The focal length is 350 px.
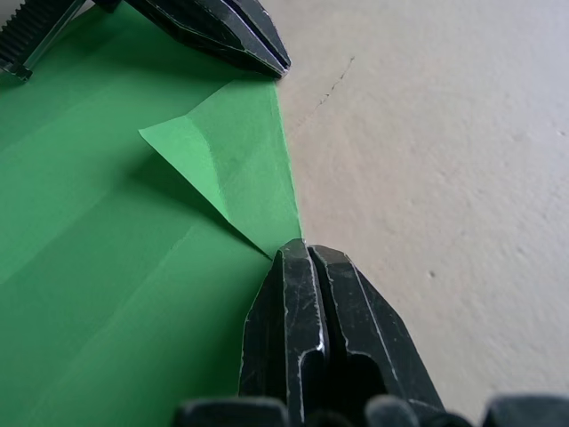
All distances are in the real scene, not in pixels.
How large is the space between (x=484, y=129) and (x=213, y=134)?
0.098 metres

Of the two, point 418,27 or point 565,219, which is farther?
point 418,27

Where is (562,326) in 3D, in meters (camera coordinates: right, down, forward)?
(0.074, 0.030, 0.091)

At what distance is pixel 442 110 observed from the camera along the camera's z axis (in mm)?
128

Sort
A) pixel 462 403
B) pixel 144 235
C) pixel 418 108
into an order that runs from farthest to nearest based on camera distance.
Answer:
pixel 418 108
pixel 144 235
pixel 462 403

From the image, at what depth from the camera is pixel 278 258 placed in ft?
0.277

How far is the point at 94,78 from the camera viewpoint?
14.0cm

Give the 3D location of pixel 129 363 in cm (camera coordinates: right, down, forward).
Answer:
(-4.1, 4.0, 9.0)

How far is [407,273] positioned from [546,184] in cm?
5.6

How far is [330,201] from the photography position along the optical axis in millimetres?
114

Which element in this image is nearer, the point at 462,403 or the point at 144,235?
the point at 462,403

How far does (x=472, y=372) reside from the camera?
8.8cm

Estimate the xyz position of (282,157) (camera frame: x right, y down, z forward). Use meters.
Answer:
(-0.001, -0.019, 0.122)

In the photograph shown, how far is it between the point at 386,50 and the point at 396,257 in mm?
89

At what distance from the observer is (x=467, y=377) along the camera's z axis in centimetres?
8.8

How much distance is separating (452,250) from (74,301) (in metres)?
0.114

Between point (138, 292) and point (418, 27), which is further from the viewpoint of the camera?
point (418, 27)

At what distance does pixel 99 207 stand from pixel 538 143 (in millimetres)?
152

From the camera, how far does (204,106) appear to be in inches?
5.17

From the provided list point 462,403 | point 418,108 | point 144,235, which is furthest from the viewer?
point 418,108

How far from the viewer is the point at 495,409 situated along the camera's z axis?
0.040 meters

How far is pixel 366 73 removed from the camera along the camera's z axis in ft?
0.450

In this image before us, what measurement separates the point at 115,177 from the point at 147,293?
0.045 metres
